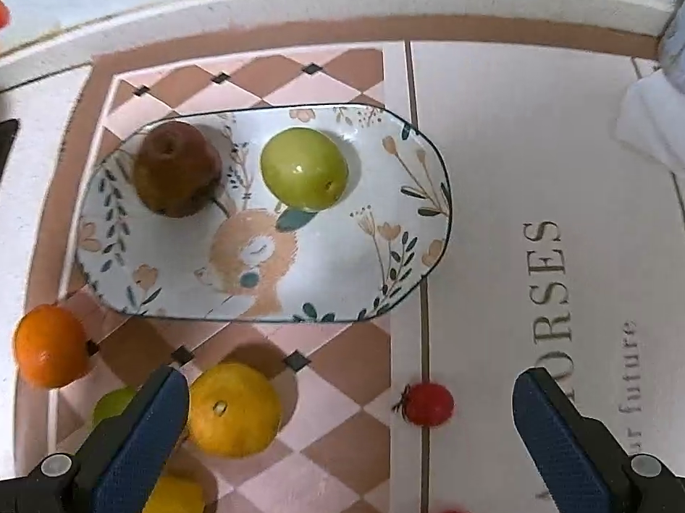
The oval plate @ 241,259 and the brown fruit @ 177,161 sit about 8.1 centimeters from each other.
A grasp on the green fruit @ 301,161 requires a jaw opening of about 5.9 centimeters.
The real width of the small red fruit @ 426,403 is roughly 3.4 centimeters.
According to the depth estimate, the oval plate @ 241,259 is 30.6 centimeters from the camera.
